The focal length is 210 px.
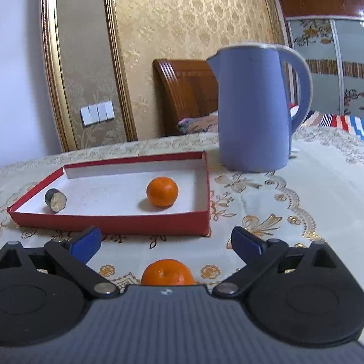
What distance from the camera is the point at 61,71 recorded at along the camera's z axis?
782mm

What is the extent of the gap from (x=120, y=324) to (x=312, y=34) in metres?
3.922

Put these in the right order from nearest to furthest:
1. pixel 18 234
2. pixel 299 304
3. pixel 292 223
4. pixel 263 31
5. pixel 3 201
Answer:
pixel 299 304 < pixel 292 223 < pixel 18 234 < pixel 3 201 < pixel 263 31

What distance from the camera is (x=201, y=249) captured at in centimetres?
22.1

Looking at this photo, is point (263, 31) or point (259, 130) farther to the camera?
point (263, 31)

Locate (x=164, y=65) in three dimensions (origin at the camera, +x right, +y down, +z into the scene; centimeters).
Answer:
(-9.6, -71.9, 114.9)

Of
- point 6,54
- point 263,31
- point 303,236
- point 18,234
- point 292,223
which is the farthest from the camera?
point 263,31

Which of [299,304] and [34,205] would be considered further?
[34,205]

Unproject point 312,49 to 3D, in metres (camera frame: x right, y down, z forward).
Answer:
(2.196, -2.114, 2.380)

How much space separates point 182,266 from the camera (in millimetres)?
168

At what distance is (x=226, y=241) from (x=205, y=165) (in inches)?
6.34

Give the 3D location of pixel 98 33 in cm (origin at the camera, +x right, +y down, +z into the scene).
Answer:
(-42.6, -79.1, 84.0)

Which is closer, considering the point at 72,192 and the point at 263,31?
the point at 72,192

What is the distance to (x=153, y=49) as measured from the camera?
1.129m

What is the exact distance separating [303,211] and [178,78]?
119.6cm

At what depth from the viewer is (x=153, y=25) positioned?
3.533 feet

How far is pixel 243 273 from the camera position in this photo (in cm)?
6.6

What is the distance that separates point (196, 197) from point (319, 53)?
364.9cm

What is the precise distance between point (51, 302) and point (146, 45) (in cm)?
138.5

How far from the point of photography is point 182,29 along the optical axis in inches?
48.28

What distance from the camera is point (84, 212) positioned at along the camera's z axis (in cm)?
30.5

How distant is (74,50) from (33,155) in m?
0.581

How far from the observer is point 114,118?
1050mm
